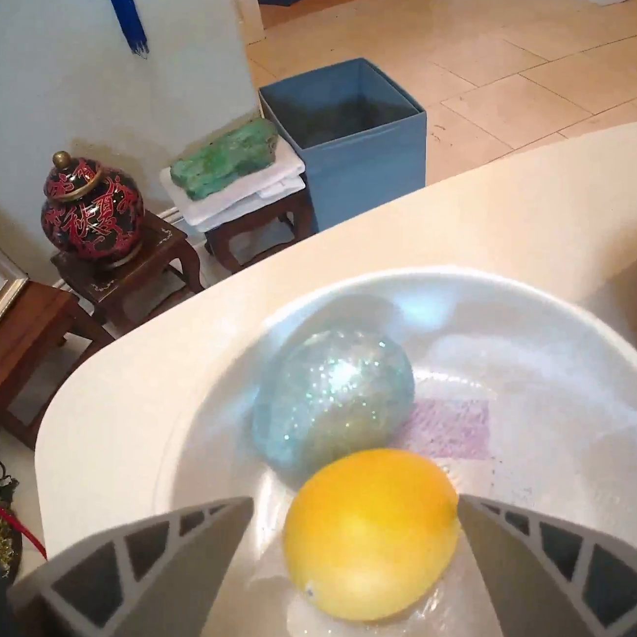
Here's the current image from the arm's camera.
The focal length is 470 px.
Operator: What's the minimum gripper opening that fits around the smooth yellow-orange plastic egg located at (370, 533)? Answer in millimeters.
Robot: The smooth yellow-orange plastic egg located at (370, 533): about 45 mm.
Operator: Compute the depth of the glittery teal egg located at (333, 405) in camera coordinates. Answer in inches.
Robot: It's roughly 5.2 in from the lens.
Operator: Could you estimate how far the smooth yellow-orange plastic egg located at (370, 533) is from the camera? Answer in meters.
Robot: I'd say 0.110 m.
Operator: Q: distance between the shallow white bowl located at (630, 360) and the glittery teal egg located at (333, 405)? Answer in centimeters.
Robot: My estimate is 8.2 cm.
